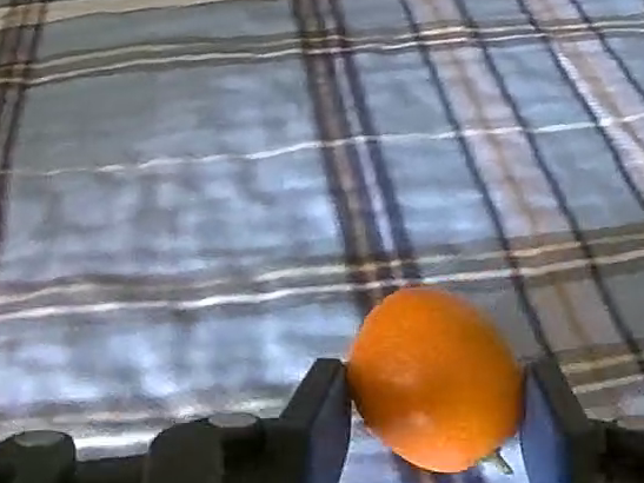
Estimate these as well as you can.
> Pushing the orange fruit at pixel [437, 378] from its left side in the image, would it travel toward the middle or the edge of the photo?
the edge
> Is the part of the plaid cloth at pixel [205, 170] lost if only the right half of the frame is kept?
yes
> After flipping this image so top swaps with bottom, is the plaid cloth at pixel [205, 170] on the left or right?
left
